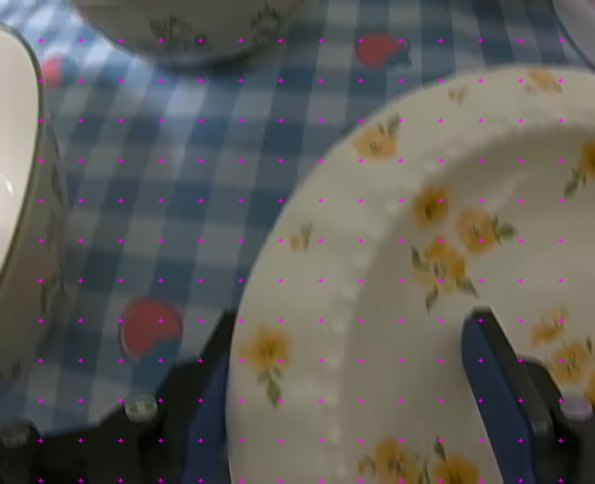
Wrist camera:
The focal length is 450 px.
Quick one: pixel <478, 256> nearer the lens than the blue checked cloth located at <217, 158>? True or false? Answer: true
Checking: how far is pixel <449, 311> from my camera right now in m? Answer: 0.123 m
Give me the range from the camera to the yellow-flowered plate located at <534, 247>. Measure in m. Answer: 0.128 m
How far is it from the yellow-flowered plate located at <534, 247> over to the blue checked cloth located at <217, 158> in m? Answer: 0.114 m
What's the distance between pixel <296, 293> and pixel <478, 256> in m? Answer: 0.058 m
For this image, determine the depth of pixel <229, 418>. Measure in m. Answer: 0.096 m
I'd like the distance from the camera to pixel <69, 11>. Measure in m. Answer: 0.209 m
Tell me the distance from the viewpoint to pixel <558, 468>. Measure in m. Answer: 0.060 m
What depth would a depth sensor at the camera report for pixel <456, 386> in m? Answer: 0.116 m
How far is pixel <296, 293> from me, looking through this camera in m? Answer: 0.107 m
